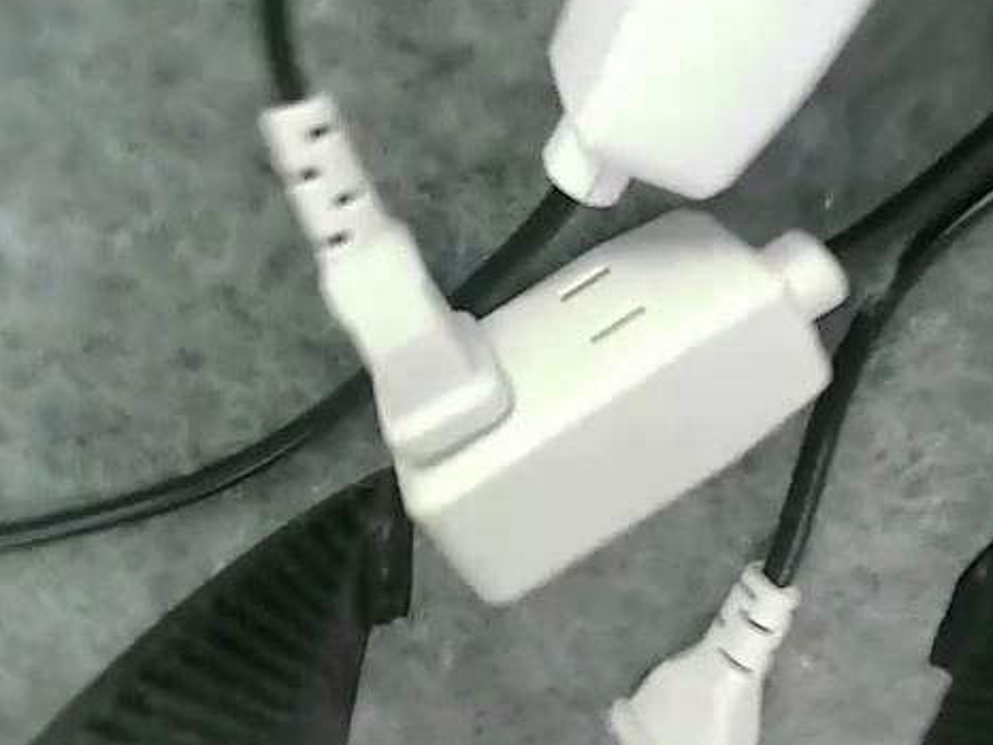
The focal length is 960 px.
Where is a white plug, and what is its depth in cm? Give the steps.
Position in the image: (685, 731)
Edge pixels: (635, 693), (759, 725)
Span in the image = √((759 − 635)² + (725 − 693)²) = 128 px
Physical span ≈ 2.0 cm
Depth = focal length × physical span ÷ span in the image = 960 × 2.0 ÷ 128 = 15.0 cm
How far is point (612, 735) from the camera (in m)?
0.164
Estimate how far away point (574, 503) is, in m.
0.115
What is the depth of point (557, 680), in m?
0.159
